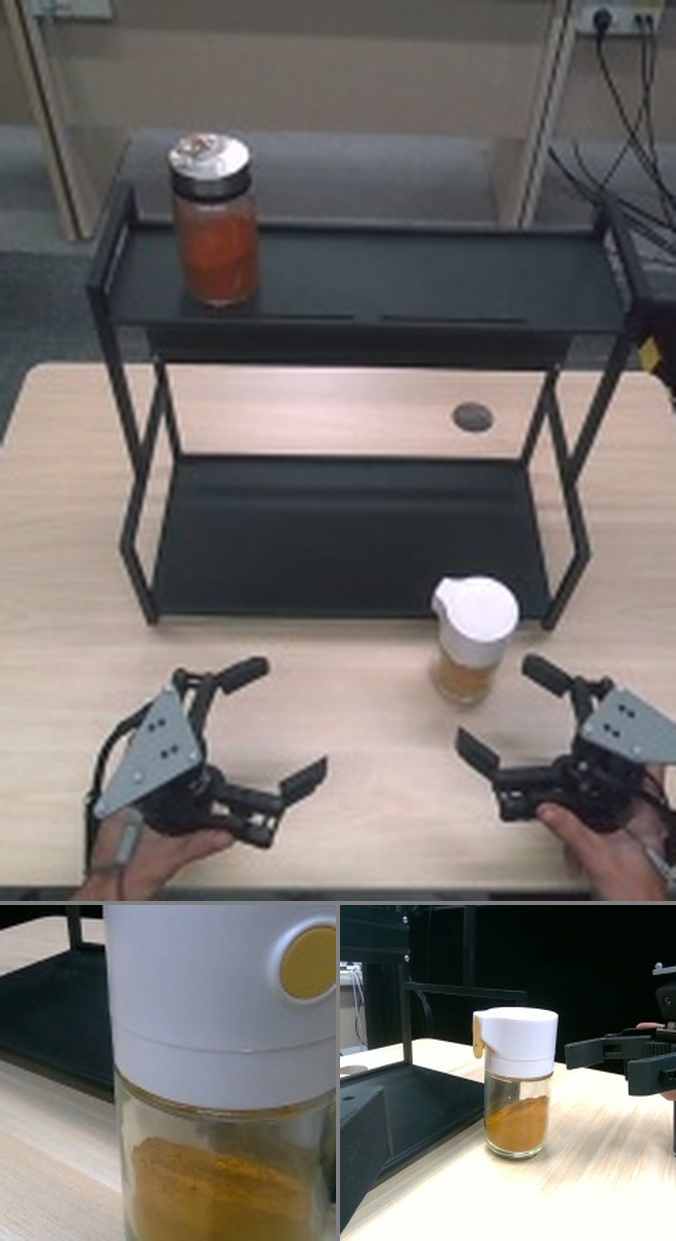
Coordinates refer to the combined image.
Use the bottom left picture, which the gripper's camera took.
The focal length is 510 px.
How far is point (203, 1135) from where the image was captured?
12.0 cm

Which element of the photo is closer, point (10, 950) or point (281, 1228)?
point (281, 1228)

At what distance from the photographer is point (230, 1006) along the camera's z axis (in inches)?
4.07

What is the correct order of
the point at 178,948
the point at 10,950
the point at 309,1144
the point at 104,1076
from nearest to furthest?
the point at 178,948, the point at 309,1144, the point at 104,1076, the point at 10,950

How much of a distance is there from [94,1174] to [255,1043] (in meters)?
0.12

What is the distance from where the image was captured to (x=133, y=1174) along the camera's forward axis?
13.9cm

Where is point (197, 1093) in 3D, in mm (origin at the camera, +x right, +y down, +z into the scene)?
(6, 4, 114)

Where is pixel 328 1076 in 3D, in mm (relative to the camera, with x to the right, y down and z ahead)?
(32, 1, 118)

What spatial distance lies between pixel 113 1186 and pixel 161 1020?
4.54 inches

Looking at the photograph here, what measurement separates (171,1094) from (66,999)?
0.26 meters

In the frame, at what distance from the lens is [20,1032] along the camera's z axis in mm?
313

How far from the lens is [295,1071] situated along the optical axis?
0.11m

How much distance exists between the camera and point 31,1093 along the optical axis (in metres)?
0.27

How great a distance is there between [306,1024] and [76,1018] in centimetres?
24.1

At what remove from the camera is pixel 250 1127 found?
118 mm

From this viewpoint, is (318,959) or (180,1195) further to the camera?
(180,1195)

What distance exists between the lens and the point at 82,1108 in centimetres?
25.3
